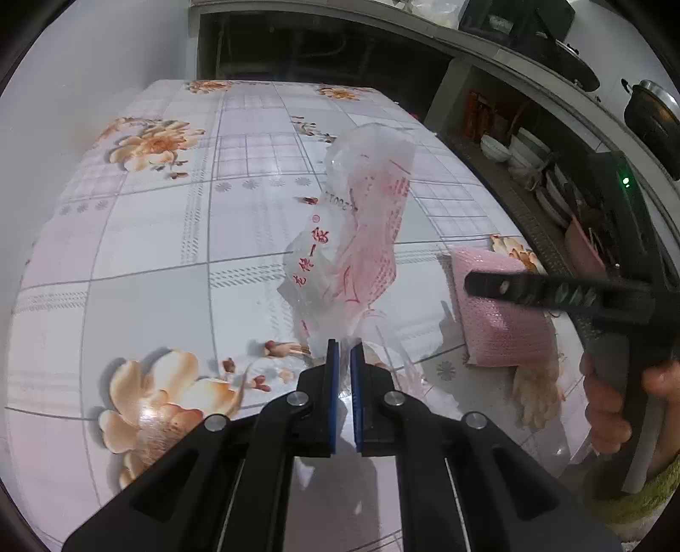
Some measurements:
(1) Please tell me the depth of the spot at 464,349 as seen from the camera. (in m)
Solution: It's about 0.174 m away.
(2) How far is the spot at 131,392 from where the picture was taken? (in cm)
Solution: Somewhere near 10.6 cm.
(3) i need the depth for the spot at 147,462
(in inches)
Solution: It's roughly 3.4 in from the lens.
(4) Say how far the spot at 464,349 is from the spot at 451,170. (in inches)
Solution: Around 10.9 in.
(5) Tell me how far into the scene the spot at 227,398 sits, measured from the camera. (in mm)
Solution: 123 mm from the camera.
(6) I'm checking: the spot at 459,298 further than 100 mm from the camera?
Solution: yes
